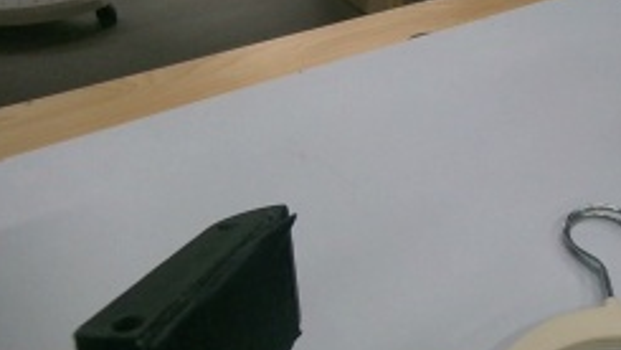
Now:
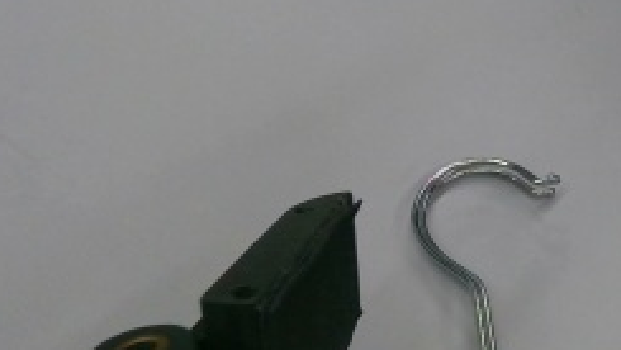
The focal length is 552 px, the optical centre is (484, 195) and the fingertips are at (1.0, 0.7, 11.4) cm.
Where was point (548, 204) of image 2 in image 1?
out of view
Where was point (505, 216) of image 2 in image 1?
[615, 238]
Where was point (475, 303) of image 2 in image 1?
[599, 278]
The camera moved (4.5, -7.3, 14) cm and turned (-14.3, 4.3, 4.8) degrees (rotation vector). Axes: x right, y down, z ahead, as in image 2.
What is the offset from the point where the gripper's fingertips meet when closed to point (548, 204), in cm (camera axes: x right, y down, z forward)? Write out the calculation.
Same point in image 1: out of view, so can't triangulate
Estimated depth ≈ 20.7 cm
Right of the camera = (x − centre x) × depth ÷ focal length = (548 − 484) × 20.7 ÷ 552 = 2.4 cm
Down from the camera = (y − centre y) × depth ÷ focal length = (204 − 195) × 20.7 ÷ 552 = 0.3 cm
From the fingertips = (right, down, depth) − fingertips = (2.4, 0.3, 20.7) − (1.0, 0.7, 11.4) = (1.4, -0.4, 9.3) cm
Between the fingers? no
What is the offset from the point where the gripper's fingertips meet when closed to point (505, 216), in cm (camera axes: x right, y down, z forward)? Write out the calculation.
Same point in image 1: (615, 238)
Lens distortion: small
With the camera's turn undone = (615, 238) rotated by (14.3, -4.3, -4.8) degrees = (571, 90)
Disparity in y = 90 − 216 = -126 px
Pixels from centre = 90 − 195 = -105 px
Depth = (focal length × move down − pixels from centre × move ahead) ÷ disparity = (552 × (-7.3) − (-105) × 14) ÷ (-126) = (-4029.6 − (-1470)) ÷ (-126) = -2559.6 ÷ (-126) = 20.3 cm
Right of the camera = (x − centre x) × depth ÷ focal length = (505 − 484) × 20.3 ÷ 552 = 0.8 cm
Down from the camera = (y − centre y) × depth ÷ focal length = (216 − 195) × 20.3 ÷ 552 = 0.8 cm
From the fingertips = (right, down, depth) − fingertips = (0.8, 0.8, 20.3) − (1.0, 0.7, 11.4) = (-0.2, 0.1, 8.9) cm
Between the fingers? no
